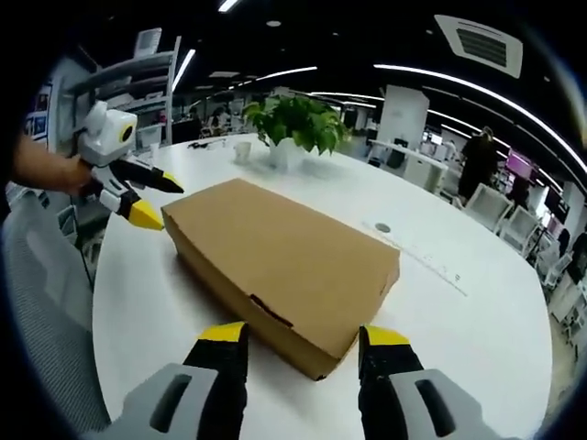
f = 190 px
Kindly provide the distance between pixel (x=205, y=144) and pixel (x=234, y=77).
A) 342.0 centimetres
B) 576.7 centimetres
B
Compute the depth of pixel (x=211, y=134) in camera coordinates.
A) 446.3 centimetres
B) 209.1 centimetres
A
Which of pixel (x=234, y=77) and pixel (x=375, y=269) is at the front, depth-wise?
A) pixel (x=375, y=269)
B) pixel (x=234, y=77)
A
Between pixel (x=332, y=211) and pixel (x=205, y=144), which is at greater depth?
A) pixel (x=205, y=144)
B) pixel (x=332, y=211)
A
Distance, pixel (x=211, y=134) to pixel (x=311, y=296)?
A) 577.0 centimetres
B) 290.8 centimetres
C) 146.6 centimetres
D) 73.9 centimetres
A
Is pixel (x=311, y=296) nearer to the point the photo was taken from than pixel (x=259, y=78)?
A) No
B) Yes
B
